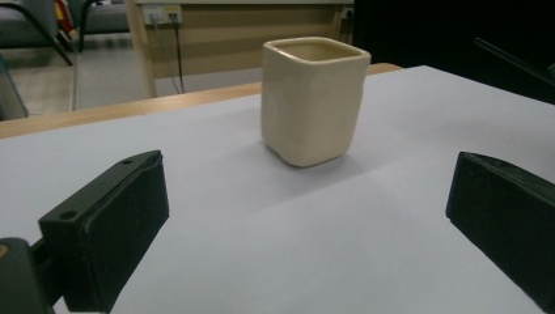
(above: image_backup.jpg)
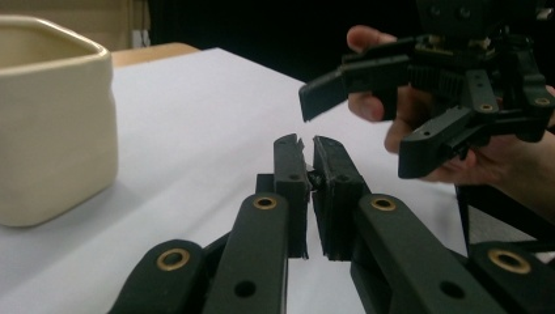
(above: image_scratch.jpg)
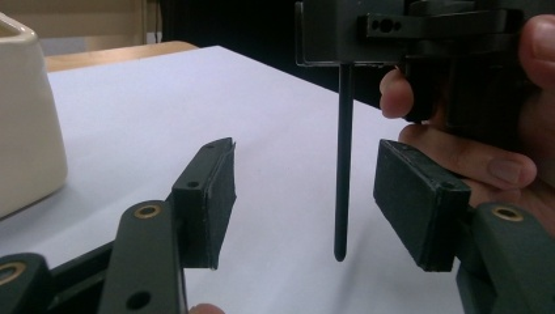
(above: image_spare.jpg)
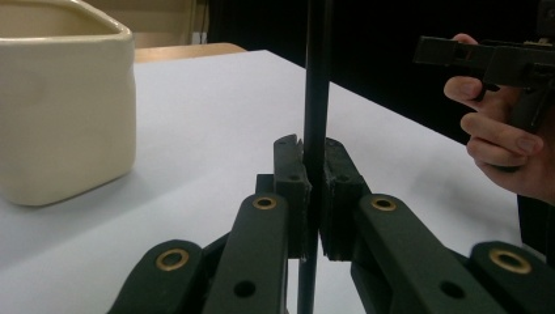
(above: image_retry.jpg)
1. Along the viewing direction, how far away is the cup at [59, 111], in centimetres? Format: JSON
{"result_cm": 15.3}
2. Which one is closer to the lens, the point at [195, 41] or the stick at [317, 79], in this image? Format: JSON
{"result": "stick at [317, 79]"}
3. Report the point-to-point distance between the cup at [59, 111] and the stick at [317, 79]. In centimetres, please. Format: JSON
{"result_cm": 14.8}
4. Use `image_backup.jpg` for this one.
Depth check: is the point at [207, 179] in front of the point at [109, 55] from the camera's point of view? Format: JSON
{"result": true}
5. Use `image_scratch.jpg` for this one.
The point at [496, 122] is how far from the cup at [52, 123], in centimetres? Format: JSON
{"result_cm": 24.3}
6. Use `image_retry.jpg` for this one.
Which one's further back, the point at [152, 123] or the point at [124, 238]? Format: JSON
{"result": "point at [152, 123]"}
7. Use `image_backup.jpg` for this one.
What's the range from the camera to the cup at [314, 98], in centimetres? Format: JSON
{"result_cm": 24.0}
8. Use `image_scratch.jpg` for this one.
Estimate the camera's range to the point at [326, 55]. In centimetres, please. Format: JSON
{"result_cm": 116.5}
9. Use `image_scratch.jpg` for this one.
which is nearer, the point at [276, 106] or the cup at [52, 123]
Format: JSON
{"result": "cup at [52, 123]"}
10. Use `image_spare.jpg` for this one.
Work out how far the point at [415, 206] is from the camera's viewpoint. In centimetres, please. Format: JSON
{"result_cm": 8.1}
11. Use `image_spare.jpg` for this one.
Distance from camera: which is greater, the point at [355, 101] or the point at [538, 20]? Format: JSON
{"result": "point at [355, 101]"}
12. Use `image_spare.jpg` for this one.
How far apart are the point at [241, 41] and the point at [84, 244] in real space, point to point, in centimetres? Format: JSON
{"result_cm": 126.5}
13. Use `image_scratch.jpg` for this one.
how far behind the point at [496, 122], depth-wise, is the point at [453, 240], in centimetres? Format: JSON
{"result_cm": 13.7}
